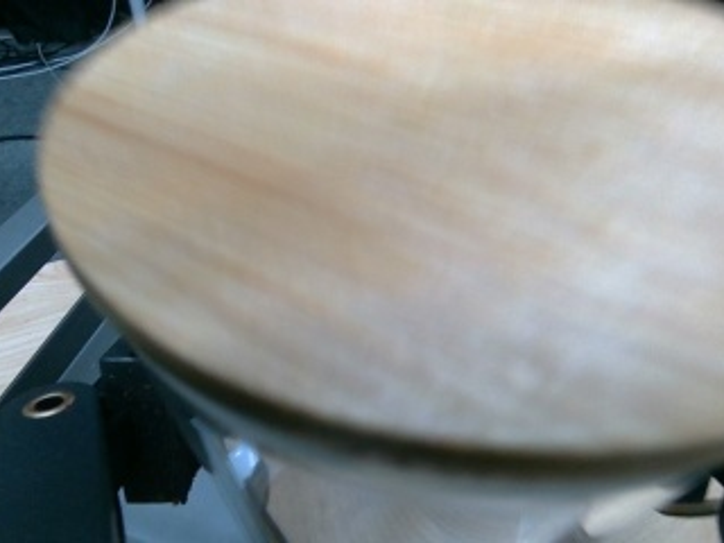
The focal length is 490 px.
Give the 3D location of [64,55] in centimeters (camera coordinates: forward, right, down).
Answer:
(160.4, -100.1, -72.7)

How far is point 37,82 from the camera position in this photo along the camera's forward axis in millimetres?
1528

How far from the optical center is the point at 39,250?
0.463ft

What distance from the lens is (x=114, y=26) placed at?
1559 mm

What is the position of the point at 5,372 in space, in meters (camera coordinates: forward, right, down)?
(0.290, -0.218, 0.062)

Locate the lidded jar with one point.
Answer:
(453, 227)

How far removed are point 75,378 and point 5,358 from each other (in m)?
0.173

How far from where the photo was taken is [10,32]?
5.127 ft

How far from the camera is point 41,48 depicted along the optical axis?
159.6 cm

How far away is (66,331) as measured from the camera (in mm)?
166

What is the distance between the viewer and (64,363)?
0.169 m

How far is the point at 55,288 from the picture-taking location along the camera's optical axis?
33.1cm
